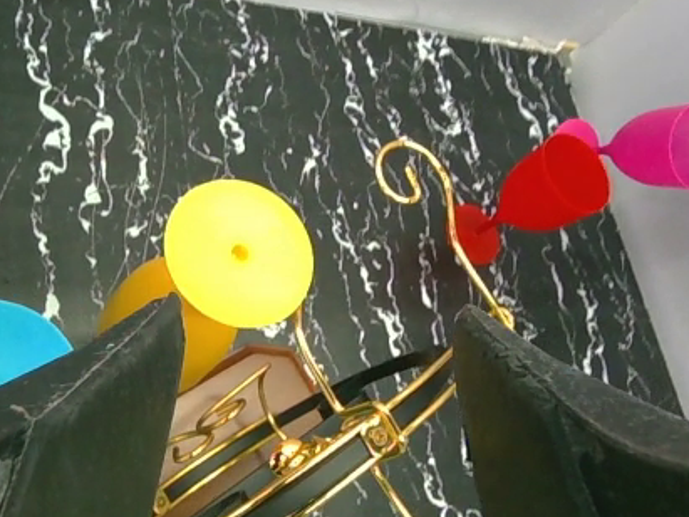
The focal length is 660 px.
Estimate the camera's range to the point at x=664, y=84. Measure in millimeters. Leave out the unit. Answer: 890
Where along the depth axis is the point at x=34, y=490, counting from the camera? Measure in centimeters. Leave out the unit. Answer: 7.6
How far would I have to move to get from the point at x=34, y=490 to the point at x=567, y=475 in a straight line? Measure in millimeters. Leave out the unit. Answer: 63
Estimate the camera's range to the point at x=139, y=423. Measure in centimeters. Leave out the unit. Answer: 11.8
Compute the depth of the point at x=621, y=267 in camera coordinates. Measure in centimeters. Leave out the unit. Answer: 86.9
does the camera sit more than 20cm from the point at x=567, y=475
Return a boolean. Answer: false
